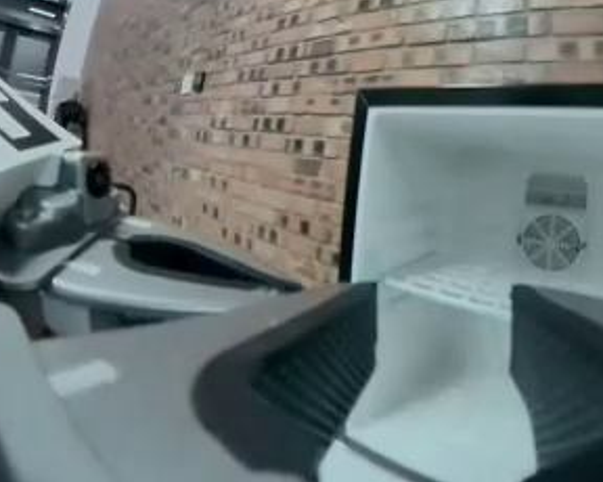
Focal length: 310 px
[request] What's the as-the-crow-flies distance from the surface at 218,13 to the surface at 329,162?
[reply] around 113.2 cm
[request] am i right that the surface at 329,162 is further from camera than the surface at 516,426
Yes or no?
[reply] yes
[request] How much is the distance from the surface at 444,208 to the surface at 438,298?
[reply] around 19.0 cm
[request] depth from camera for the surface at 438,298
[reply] around 33.2 cm
